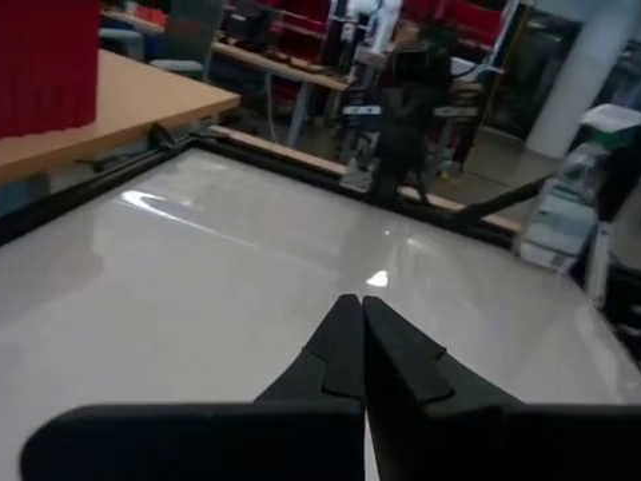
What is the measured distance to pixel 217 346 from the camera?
383 mm

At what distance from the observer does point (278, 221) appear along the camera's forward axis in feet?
2.085

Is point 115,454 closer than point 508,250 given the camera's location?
Yes

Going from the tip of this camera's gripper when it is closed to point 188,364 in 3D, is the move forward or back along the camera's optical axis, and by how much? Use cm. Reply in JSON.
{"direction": "forward", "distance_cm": 24.9}

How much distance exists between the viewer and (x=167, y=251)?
1.614 ft

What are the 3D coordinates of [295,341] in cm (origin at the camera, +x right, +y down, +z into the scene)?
(-2.4, 9.7, 41.5)

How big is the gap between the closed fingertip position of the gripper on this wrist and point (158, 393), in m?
0.271

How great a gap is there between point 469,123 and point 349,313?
54.5 centimetres

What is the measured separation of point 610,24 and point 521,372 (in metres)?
5.202

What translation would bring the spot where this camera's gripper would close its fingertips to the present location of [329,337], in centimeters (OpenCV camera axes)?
(-1.1, -0.2, -2.7)

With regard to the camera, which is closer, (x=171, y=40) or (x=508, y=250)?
(x=508, y=250)

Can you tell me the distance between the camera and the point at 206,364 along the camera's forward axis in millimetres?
363

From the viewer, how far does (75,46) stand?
595 millimetres

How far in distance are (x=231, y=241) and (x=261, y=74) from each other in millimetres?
3059

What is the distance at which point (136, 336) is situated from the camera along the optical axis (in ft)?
1.215

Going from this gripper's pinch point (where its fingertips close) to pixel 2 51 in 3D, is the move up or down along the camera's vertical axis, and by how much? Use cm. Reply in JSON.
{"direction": "up", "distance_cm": 24.0}

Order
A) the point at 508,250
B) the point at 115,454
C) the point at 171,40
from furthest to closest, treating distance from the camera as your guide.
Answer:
the point at 171,40, the point at 508,250, the point at 115,454

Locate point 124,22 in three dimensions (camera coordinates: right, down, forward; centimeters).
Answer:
(-126.5, -141.3, 282.1)

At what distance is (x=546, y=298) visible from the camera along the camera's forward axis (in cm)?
65.0

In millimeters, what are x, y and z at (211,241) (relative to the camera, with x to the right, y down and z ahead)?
(-134, 1, 537)

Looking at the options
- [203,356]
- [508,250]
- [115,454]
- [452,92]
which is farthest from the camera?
[508,250]

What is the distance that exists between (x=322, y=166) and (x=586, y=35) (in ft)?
15.773

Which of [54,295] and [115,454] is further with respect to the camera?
[54,295]

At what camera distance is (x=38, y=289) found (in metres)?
0.388

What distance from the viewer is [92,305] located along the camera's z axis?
38.7cm

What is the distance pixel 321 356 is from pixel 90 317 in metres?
0.364

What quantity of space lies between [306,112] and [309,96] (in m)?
0.122
